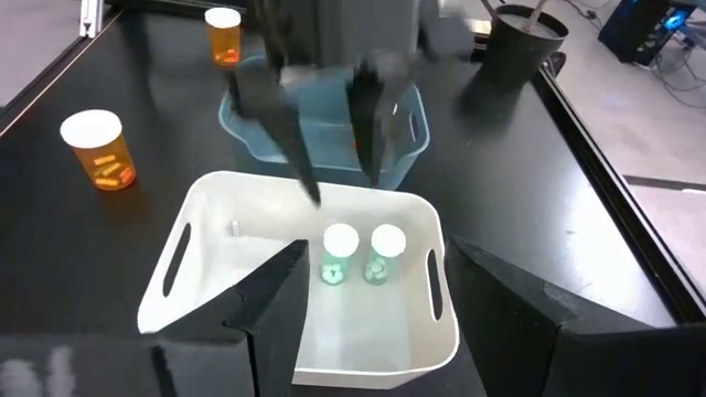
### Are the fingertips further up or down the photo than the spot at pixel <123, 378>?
Up.

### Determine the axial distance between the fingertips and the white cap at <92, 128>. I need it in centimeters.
21.5 centimeters.

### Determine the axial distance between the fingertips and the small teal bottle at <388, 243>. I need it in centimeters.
15.1 centimeters.

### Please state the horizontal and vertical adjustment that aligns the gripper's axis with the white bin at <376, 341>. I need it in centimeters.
Right 1.0 centimeters and down 15.6 centimeters.

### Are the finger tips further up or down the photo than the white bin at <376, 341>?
Up.

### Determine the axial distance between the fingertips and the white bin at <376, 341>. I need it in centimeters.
13.2 centimeters.

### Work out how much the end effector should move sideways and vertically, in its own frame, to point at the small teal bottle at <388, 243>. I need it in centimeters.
Right 1.8 centimeters and down 7.7 centimeters.

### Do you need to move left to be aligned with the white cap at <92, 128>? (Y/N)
Y.

